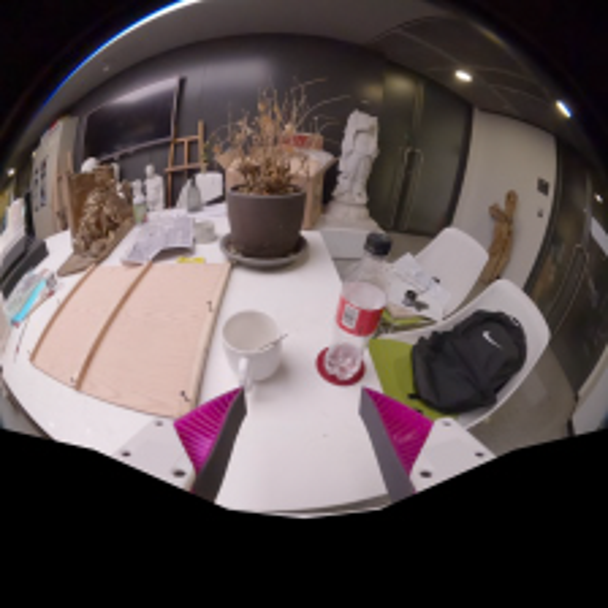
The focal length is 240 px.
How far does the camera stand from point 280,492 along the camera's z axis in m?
0.23

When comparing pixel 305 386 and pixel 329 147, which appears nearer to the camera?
pixel 305 386

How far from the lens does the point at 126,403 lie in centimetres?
27.8

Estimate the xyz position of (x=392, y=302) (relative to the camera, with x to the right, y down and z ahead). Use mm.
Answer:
(391, -1, 1023)

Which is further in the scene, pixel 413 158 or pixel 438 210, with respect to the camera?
pixel 438 210

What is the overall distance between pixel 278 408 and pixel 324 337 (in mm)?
176

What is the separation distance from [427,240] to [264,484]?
3.89m

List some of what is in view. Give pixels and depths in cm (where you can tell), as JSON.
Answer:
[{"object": "white mug", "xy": [251, 343], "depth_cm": 40.0}, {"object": "potted plant", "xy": [267, 213], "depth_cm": 55.4}, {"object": "chair", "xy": [527, 310]}, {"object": "white table", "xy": [299, 381], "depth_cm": 37.9}, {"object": "small red-rimmed dish", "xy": [332, 378], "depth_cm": 38.3}, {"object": "tan board", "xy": [131, 327], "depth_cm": 41.2}]

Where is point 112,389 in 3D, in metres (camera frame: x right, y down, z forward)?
(-0.343, 0.154, 0.289)

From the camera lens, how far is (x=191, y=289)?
1.763 ft

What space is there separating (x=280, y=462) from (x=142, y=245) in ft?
2.74

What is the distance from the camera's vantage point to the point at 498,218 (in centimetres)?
221.8

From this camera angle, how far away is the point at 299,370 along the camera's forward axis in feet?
1.30

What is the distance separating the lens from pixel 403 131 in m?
2.29

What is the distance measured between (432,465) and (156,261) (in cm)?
79.3

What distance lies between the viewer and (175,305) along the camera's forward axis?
0.49 m

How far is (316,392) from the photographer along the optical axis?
364mm

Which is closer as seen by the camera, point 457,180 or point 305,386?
point 305,386
